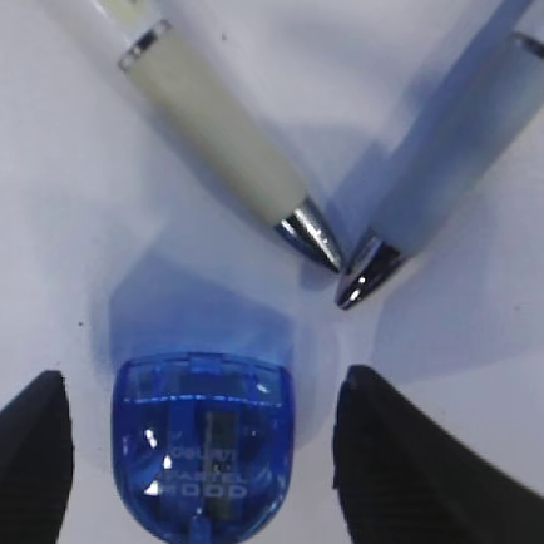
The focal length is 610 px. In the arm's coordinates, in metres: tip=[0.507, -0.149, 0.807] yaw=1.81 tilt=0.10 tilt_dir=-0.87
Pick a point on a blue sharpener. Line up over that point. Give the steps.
Blue sharpener: pixel (199, 450)
Where the gripper would land: (198, 385)
Offset right in the picture ≈ 0.001 m
Offset up in the picture ≈ -0.010 m
Picture right, in the arm's axes = (cos(yaw), sin(yaw)) = (cos(1.81), sin(1.81)) = (-0.237, 0.972)
Picture up, in the arm's axes = (-sin(yaw), cos(yaw)) = (-0.972, -0.237)
Move = offset right * picture right + offset up * picture up = 0.001 * (-0.237, 0.972) + (-0.010) * (-0.972, -0.237) = (0.009, 0.003) m
New position = tip + move = (0.507, -0.149) + (0.009, 0.003) = (0.516, -0.146) m
Length of the move = sqrt(0.009^2 + 0.003^2) = 0.009 m
Already lined up (within 0.02 m)? 0.009 < 0.02, so yes
